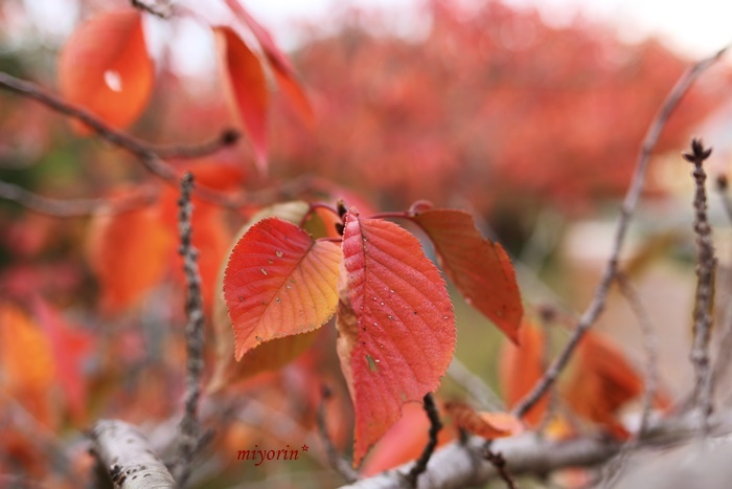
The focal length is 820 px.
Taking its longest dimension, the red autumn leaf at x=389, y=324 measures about 7.9 centimeters.
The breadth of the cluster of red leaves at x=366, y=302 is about 10.1 centimeters.
